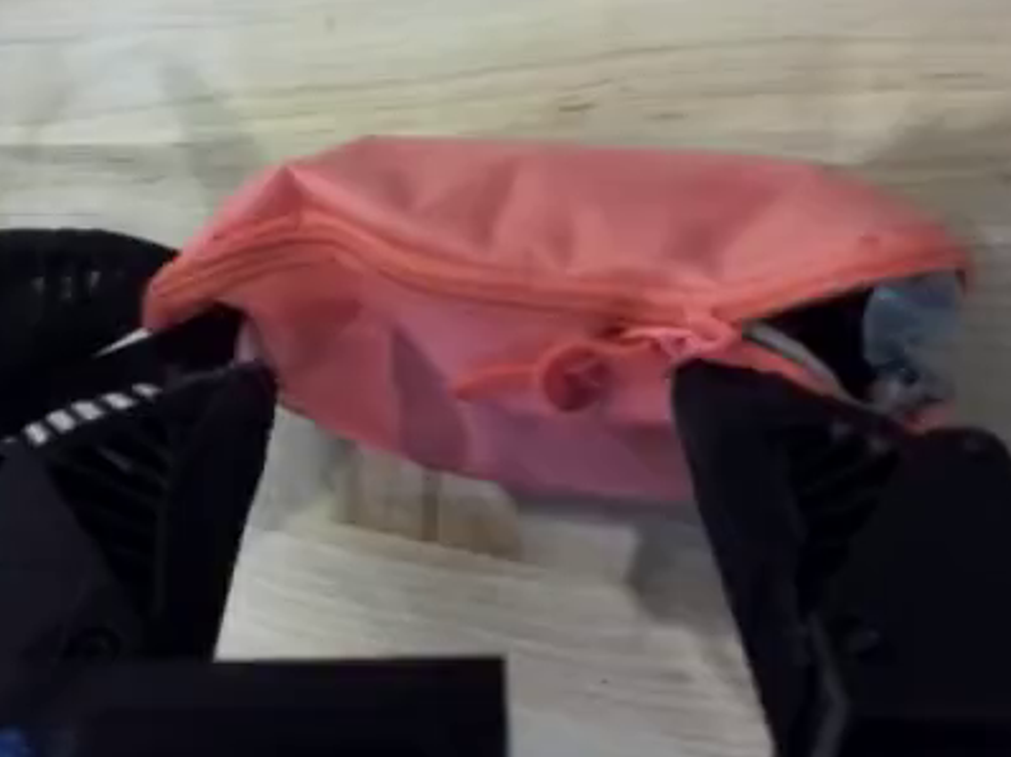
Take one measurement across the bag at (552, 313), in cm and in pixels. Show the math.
Actual size ≈ 9.1 cm
Edge pixels: (541, 491), (563, 146)
Size in pixels = sqrt((563 - 541)^2 + (491 - 146)^2) = 346 px
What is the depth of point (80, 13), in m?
0.40
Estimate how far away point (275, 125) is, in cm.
34.7
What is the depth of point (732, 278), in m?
0.21
